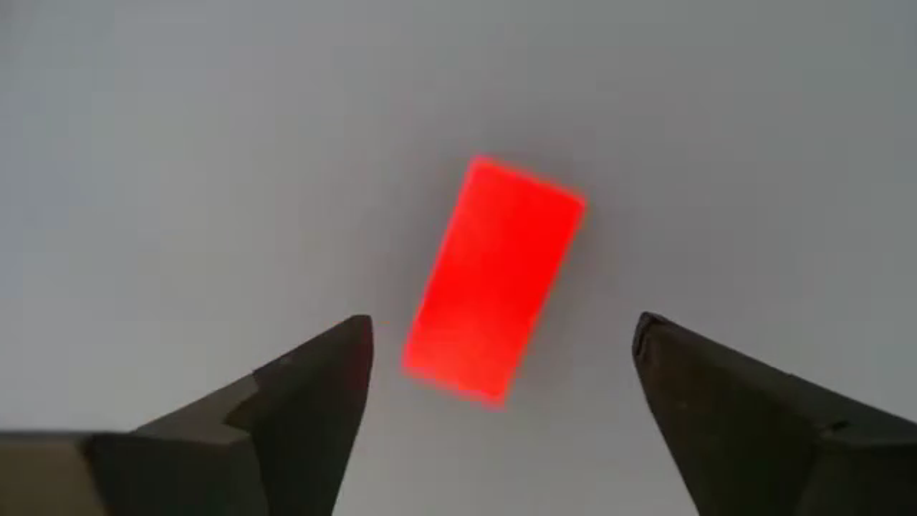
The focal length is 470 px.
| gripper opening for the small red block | 28 millimeters. |
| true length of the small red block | 59 millimeters. |
